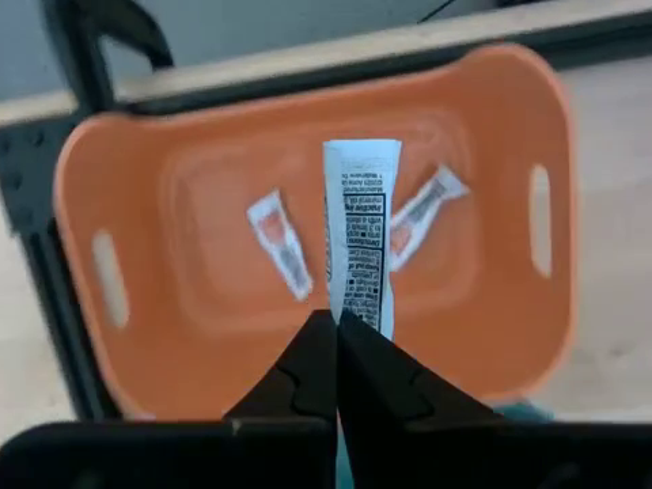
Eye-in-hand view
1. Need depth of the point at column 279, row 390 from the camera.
Close to 2.6 in.
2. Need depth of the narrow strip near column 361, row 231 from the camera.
Close to 4.0 in.
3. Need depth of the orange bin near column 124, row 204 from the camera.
Close to 8.2 in.
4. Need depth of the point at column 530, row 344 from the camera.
Close to 7.9 in.
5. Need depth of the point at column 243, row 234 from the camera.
Close to 9.9 in.
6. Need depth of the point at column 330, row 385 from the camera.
Close to 2.7 in.
